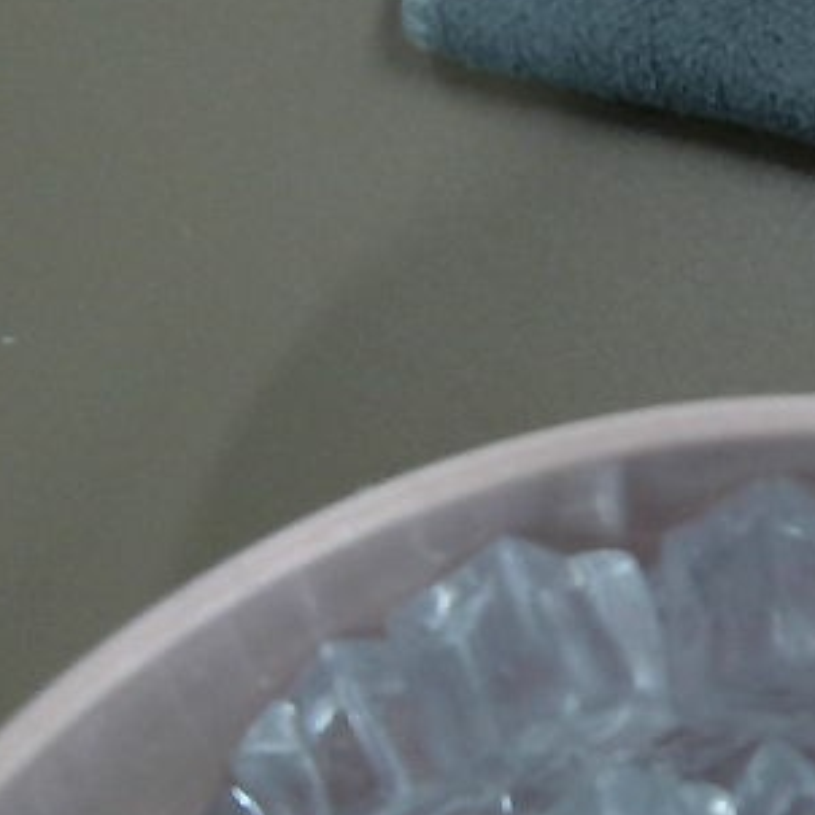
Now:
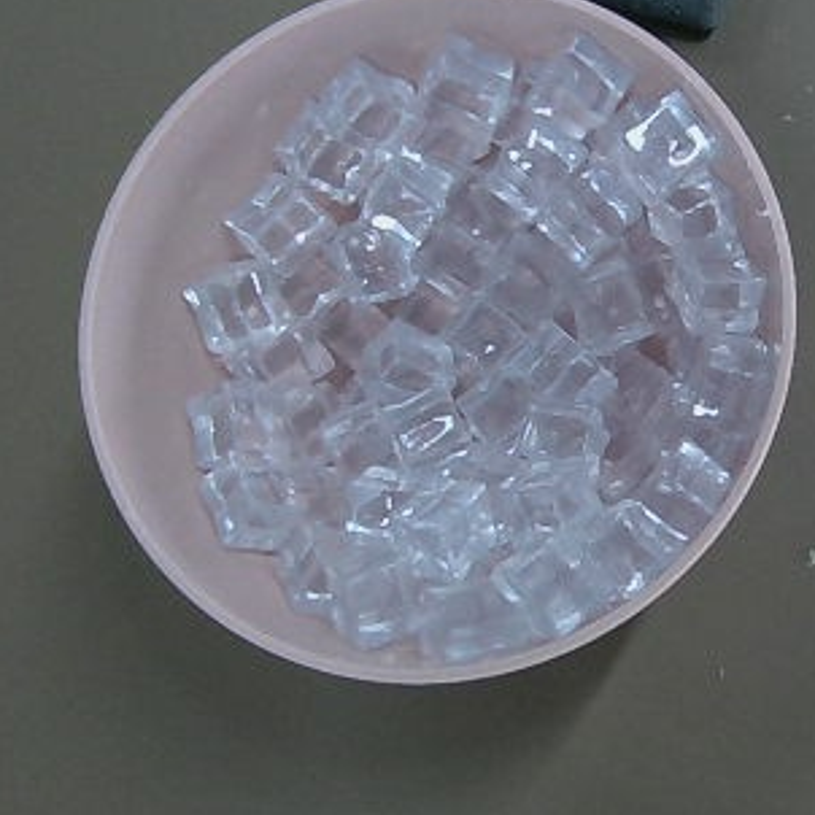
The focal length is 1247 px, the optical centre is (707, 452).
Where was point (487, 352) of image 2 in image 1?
out of view
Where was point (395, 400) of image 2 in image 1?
out of view
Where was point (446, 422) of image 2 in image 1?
out of view
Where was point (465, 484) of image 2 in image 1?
out of view
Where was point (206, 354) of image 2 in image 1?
out of view
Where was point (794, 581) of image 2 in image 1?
out of view
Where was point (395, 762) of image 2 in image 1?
out of view
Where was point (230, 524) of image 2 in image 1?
out of view
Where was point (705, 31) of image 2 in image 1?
out of view
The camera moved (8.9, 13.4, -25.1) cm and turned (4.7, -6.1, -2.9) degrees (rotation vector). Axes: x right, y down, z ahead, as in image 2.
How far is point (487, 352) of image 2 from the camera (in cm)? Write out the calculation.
In image 1: out of view, so can't triangulate
Estimated depth ≈ 39.3 cm
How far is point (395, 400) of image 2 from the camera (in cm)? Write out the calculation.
In image 1: out of view, so can't triangulate
Estimated depth ≈ 39.1 cm
